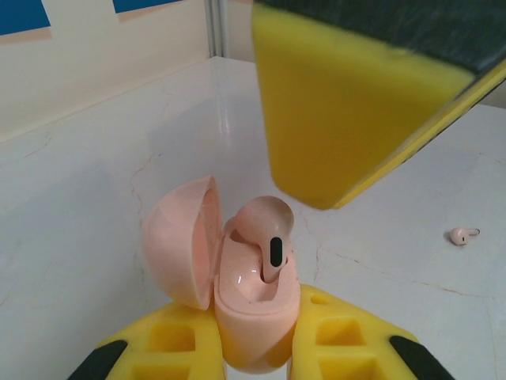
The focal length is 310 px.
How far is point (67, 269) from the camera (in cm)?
27.3
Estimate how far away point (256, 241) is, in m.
0.083
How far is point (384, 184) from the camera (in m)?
0.362
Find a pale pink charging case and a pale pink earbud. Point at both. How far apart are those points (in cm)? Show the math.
Pale pink charging case: at (195, 259), depth ≈ 6.8 cm
Pale pink earbud: at (264, 221), depth ≈ 8.2 cm
Difference in the image plane ≈ 1.7 cm
Depth difference = 8.2 - 6.8 = 1.4 cm
Distance = sqrt(difference in the image plane^2 + depth difference^2) = sqrt(1.7^2 + 1.4^2) = 2.2 cm
